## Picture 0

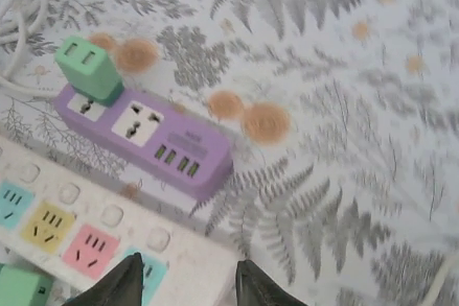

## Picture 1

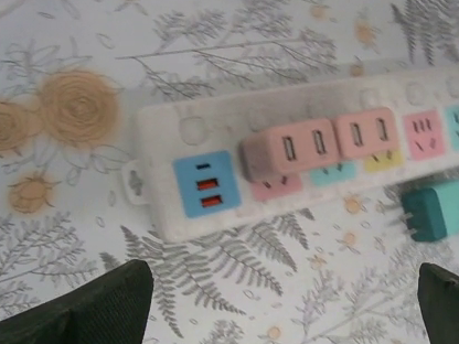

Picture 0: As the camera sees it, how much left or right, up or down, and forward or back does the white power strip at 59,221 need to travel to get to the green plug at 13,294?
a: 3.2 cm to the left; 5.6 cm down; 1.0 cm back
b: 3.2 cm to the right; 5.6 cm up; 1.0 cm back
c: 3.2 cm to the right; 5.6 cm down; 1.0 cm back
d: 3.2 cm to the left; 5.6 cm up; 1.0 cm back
a
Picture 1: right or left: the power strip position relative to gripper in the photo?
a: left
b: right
b
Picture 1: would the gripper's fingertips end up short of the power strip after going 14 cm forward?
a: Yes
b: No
a
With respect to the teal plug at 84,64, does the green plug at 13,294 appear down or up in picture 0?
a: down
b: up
a
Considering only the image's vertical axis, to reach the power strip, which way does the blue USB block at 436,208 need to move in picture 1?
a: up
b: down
a
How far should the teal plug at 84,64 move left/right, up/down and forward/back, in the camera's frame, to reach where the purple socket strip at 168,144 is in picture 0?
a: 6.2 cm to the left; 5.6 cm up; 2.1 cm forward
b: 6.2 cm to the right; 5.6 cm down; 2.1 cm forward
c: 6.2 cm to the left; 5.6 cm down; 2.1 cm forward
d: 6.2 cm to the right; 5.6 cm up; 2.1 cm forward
b
